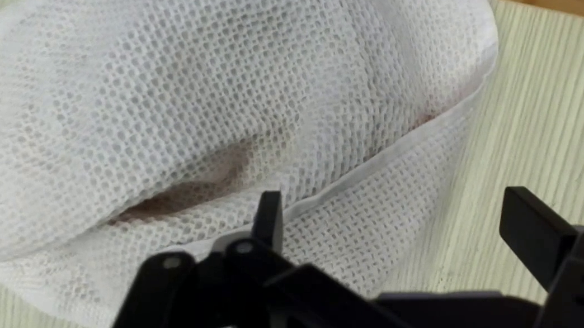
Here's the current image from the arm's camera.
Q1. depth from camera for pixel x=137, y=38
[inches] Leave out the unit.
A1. 8.0

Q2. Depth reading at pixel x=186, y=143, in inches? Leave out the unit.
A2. 7.9

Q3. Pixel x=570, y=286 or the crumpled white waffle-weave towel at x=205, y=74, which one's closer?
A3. pixel x=570, y=286

